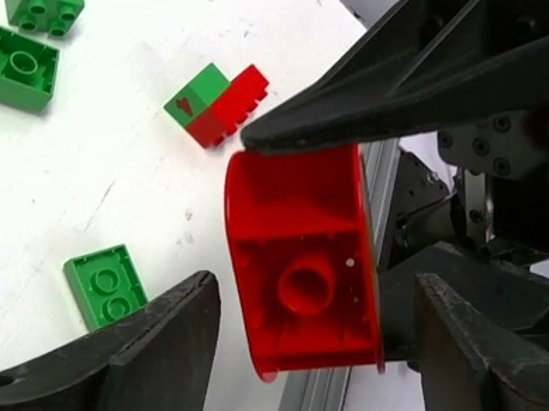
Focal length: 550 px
Pushing the small green lego @ (17, 76) from its right side in the image, would it travel toward the edge or the middle of the photo?
the edge
Suppose a coordinate system puts the small green lego @ (17, 76) at a higher x than the red lego @ (296, 213). Toward which image side, right or left, does x increase?
left
